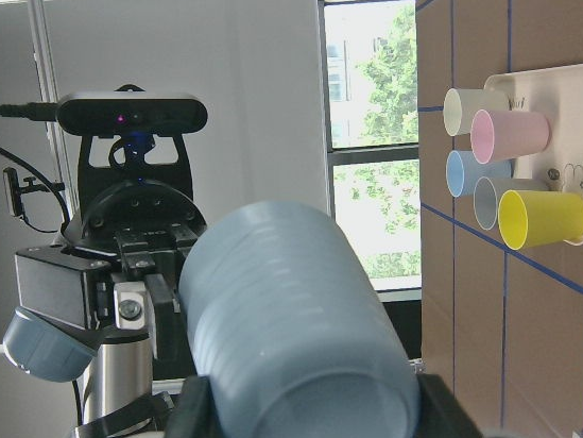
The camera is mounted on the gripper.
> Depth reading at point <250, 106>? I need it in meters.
2.22
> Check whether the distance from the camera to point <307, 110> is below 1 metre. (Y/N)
N
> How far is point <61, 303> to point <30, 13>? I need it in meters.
1.22
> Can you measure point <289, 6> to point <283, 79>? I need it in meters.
0.30
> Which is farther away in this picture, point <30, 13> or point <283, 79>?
point <283, 79>
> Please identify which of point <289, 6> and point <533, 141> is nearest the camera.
point <533, 141>
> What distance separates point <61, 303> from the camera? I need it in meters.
0.21
